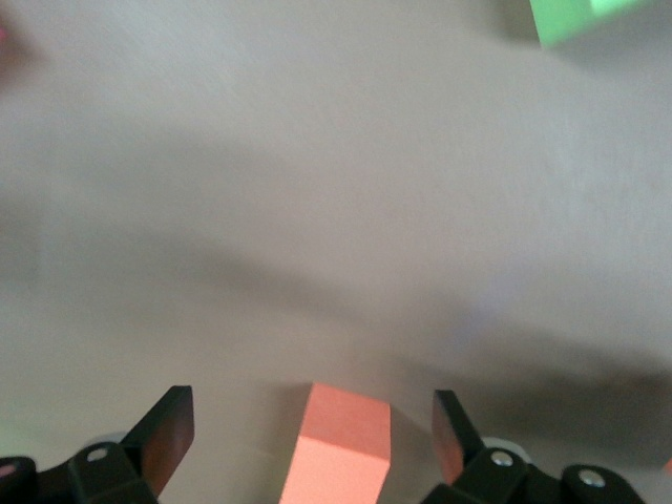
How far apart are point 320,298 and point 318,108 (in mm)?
128

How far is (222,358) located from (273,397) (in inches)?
1.94

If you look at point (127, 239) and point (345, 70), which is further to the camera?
point (127, 239)

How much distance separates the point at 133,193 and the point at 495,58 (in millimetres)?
254

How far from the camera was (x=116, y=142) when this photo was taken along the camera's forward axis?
27.9cm

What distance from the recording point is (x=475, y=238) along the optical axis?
26.9cm

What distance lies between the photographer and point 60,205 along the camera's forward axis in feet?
0.96

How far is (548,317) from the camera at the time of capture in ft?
0.91

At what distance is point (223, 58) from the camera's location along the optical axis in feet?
0.85

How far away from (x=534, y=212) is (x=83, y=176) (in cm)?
31.0

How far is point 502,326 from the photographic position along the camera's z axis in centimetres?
28.1

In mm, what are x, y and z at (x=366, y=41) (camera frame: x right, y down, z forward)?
(17, -132, 248)

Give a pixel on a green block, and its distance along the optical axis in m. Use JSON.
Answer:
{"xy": [578, 16], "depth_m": 0.199}

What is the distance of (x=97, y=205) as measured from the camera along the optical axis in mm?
291

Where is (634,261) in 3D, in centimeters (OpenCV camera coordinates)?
(19.2, 0.3, 26.2)

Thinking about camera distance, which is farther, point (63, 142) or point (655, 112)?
point (63, 142)

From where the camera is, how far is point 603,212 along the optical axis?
0.841 feet
